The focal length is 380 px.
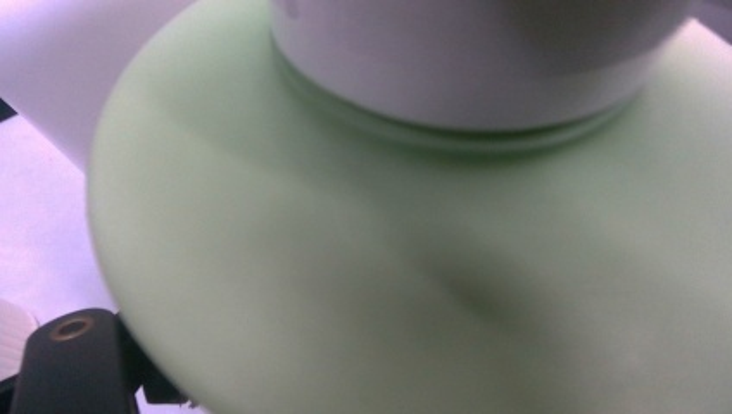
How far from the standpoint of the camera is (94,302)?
234 millimetres

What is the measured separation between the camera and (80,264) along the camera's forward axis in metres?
0.248

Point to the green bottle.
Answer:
(389,259)

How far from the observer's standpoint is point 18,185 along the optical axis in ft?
0.929

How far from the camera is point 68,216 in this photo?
26.9 centimetres
